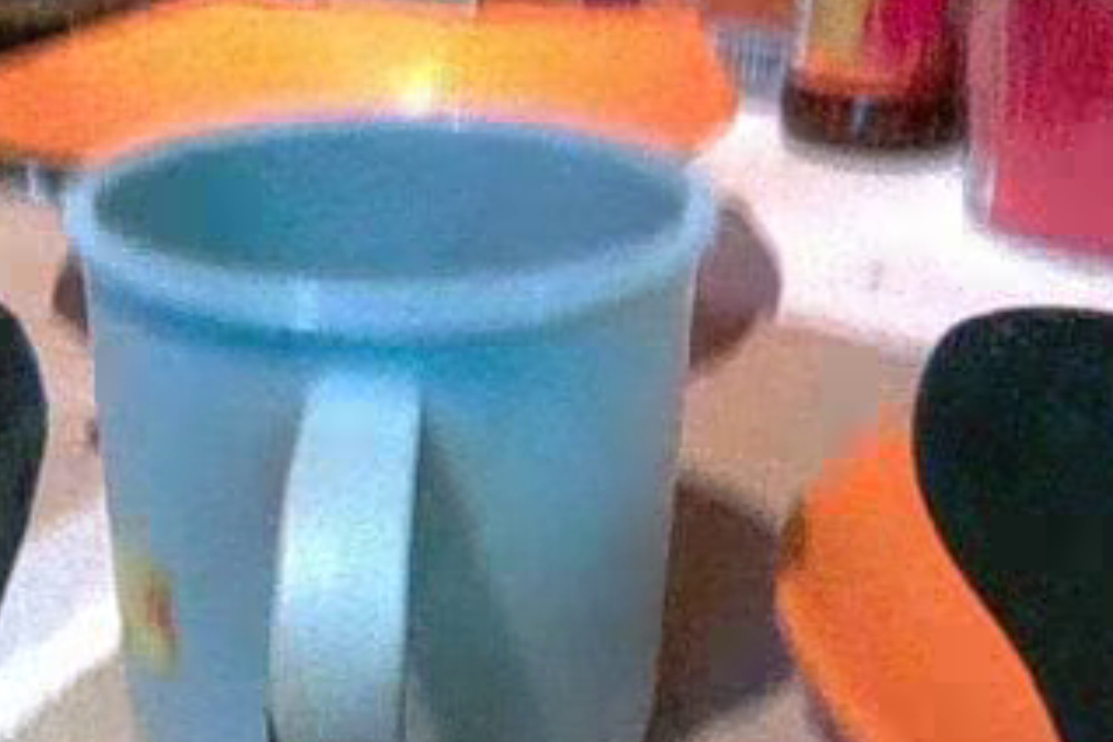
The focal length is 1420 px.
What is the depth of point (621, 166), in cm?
20.5
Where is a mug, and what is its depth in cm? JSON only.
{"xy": [393, 341], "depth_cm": 14.9}
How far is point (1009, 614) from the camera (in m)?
0.092
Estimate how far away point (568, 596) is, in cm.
16.7
